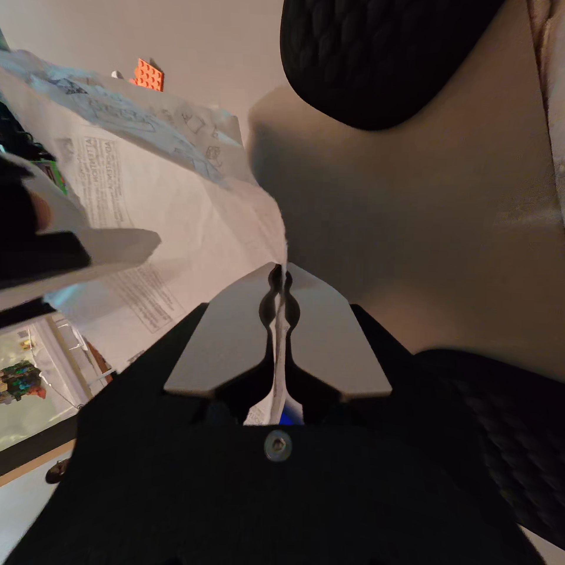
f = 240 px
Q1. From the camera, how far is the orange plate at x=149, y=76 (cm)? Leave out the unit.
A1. 27.9

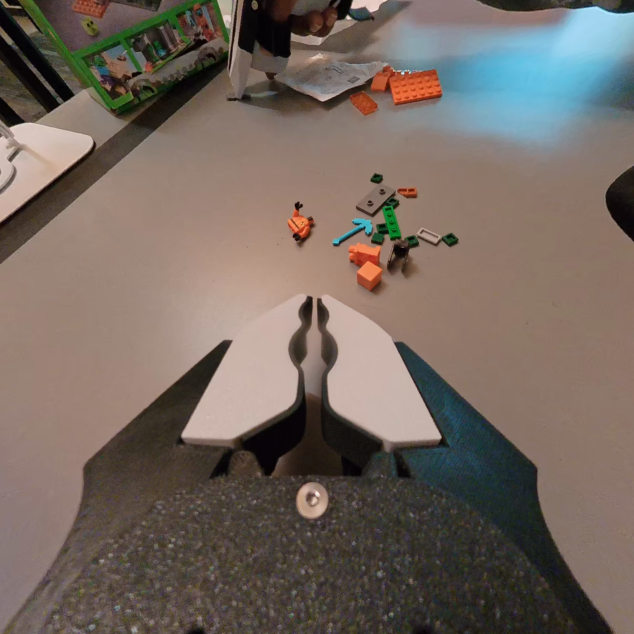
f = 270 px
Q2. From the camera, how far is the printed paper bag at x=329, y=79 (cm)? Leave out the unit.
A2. 30.7

